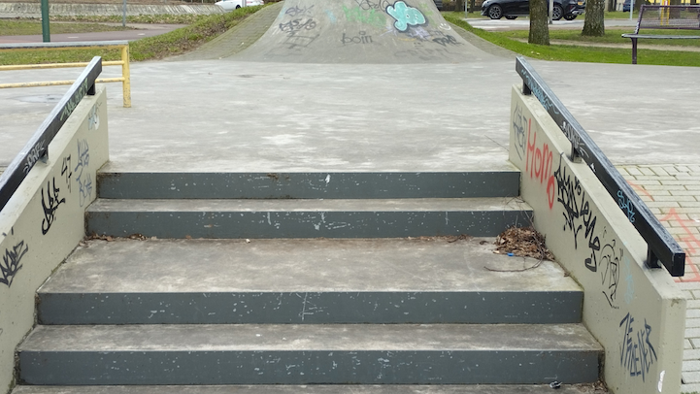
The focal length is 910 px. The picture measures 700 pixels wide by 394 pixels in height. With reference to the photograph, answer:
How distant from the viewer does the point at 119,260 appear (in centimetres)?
538

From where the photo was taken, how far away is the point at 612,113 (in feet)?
32.9

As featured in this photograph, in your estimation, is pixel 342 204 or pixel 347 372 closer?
pixel 347 372

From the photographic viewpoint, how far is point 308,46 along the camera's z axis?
17.9m

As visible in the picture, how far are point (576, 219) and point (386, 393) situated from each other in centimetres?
155

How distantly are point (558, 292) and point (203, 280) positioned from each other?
77.7 inches

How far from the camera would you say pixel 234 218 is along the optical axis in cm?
574

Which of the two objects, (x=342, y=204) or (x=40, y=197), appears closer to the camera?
(x=40, y=197)

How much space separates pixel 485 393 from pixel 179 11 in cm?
4124

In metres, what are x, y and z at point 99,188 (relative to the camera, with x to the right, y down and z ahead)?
(-1.70, -0.06, 6.10)

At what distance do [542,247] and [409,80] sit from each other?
8.39m

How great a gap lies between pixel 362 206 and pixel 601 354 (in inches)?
75.6

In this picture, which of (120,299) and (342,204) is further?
(342,204)

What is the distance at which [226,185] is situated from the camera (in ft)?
20.0

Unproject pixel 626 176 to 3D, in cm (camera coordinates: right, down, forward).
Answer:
(202, -15, 667)

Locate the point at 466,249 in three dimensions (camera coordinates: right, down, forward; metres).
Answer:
(0.72, 0.33, 5.63)

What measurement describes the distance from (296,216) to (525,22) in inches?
1365

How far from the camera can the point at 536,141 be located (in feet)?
19.6

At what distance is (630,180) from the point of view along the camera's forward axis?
6587 millimetres

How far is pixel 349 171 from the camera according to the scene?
6.19 m

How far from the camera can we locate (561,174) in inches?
214
